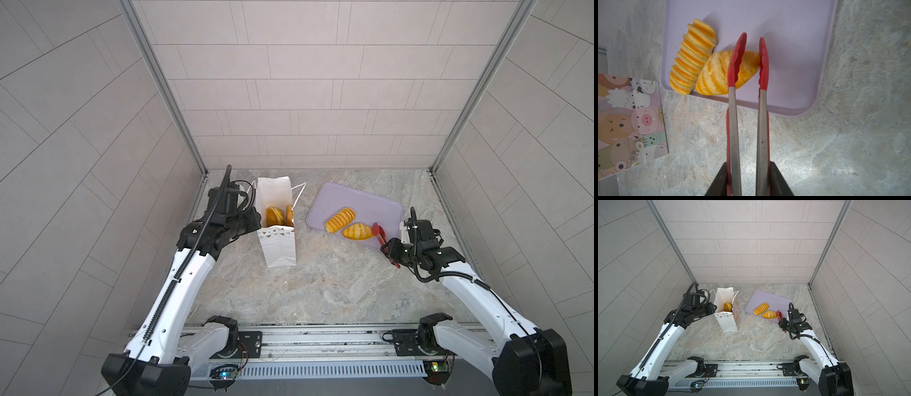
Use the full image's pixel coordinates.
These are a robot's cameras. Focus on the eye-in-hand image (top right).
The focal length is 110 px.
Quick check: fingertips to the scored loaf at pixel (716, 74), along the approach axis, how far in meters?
0.111 m.
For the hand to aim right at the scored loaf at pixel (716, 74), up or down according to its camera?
Up.
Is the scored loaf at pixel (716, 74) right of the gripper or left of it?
Left.
